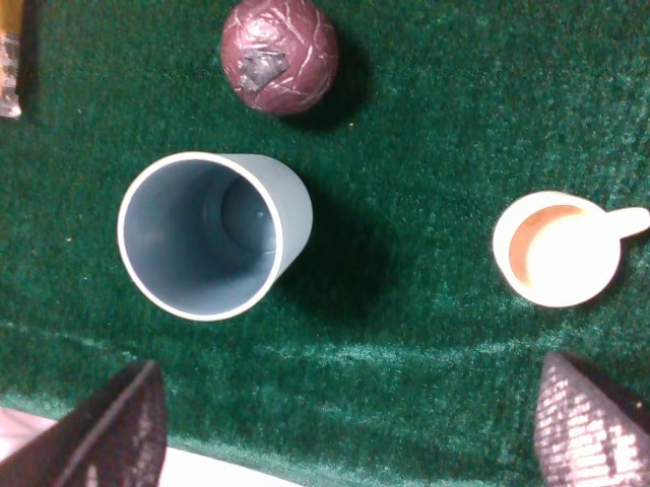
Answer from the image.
Answer this for the image: the surface at (450, 222) closer to the camera than the surface at (17, 441)? Return a boolean. -> True
Guess how far the surface at (201, 414) is from the lens. I need it in mm. -> 392 millimeters.
Give me the depth of the surface at (185, 372). I need it in mm. -> 389 millimeters.
What depth does the camera see the surface at (127, 61) at, in mm? -> 359 millimeters.
The surface at (68, 402) is how far from the camera, in mm? -> 404 millimeters.
How much distance separates the camera from the surface at (536, 363), in mm? -> 358 millimeters.
